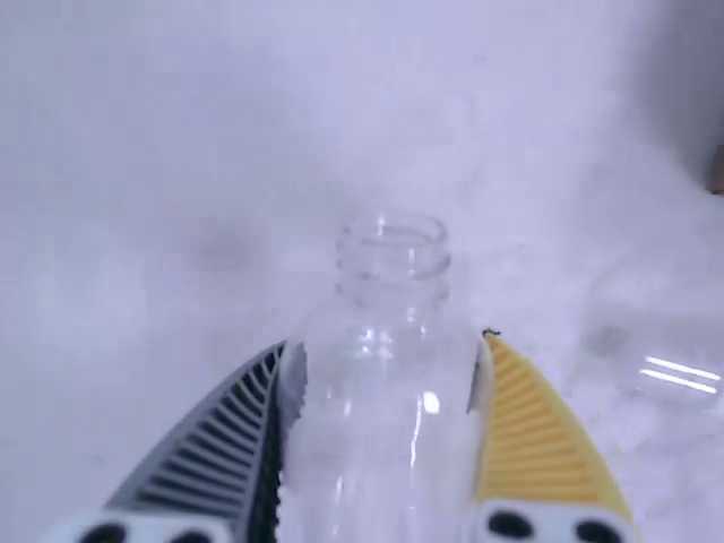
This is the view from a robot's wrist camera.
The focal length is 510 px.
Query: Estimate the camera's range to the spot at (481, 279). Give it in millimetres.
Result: around 149 millimetres
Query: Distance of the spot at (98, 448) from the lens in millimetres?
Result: around 164 millimetres
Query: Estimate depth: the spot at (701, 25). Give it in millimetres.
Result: around 130 millimetres
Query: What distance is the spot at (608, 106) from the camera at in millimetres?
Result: around 136 millimetres
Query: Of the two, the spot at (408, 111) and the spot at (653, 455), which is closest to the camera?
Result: the spot at (408, 111)
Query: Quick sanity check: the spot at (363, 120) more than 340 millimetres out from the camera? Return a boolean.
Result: false
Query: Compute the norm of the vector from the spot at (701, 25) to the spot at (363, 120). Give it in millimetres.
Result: around 90 millimetres
